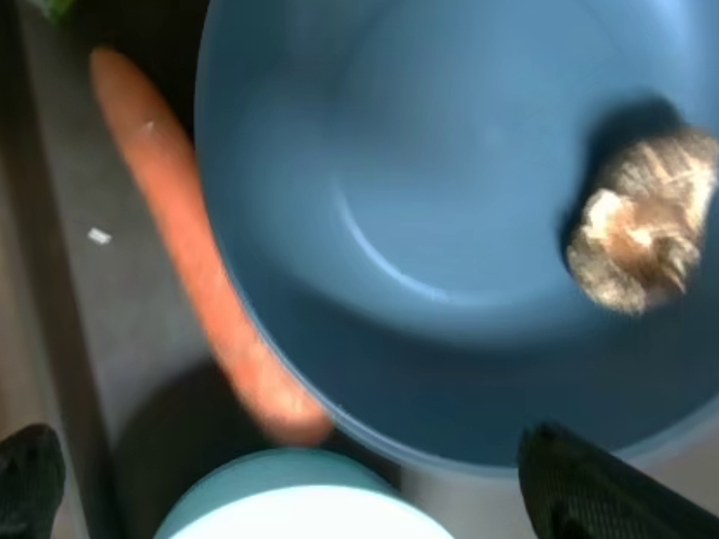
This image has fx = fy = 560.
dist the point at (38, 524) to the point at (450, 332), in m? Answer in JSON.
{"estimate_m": 0.15}
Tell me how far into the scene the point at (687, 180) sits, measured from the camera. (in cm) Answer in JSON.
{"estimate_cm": 19}
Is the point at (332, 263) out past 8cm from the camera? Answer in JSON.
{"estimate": true}
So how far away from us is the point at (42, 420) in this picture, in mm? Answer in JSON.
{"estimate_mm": 177}
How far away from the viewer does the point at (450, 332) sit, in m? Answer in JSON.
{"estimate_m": 0.21}
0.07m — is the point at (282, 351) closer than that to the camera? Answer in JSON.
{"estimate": false}
